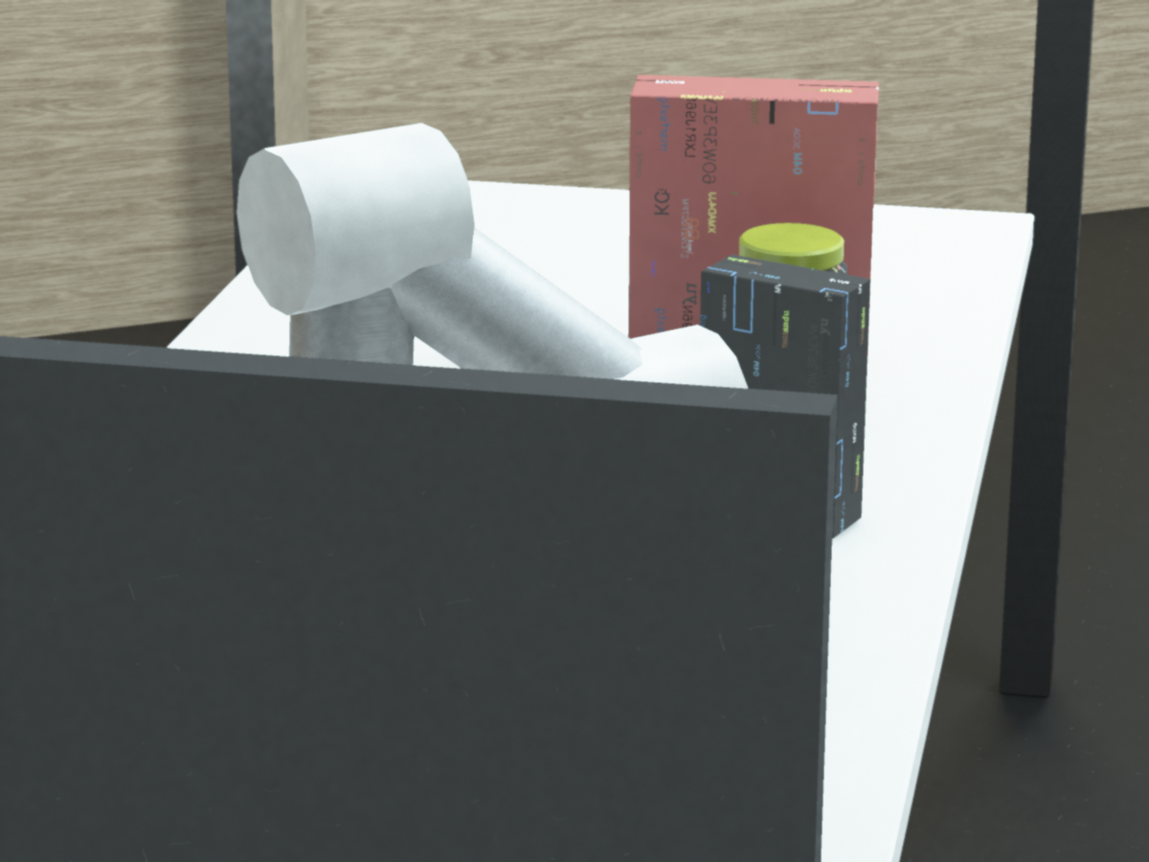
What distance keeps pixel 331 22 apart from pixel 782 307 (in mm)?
2729

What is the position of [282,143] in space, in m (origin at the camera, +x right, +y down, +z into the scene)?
(-0.410, -0.405, 4.425)

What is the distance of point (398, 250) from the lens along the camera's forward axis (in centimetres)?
145.3

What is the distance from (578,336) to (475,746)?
18.19 inches

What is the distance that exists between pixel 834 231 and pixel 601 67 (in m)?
2.579

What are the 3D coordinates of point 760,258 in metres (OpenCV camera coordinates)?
(0.122, -0.113, 2.053)

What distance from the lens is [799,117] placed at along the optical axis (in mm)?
2145

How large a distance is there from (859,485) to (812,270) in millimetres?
138

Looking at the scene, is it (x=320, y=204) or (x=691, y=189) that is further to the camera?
(x=691, y=189)

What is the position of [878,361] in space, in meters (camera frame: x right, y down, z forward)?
(0.216, -0.049, 2.239)

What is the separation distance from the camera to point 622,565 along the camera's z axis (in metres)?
1.043

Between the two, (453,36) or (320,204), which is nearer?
(320,204)

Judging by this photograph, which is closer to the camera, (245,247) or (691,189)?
(245,247)

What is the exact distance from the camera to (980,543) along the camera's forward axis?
3.811 metres

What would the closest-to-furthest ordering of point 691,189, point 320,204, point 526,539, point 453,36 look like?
point 526,539 → point 320,204 → point 691,189 → point 453,36

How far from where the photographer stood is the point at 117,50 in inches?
174.31

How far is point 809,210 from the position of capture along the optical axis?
85.31 inches

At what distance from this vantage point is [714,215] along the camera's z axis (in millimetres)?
2175

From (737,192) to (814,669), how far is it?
3.779ft

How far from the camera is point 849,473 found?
192.8 centimetres

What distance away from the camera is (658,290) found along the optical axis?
86.57 inches

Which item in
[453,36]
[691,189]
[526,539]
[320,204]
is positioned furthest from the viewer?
[453,36]

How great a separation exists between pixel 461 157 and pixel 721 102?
2.551 metres
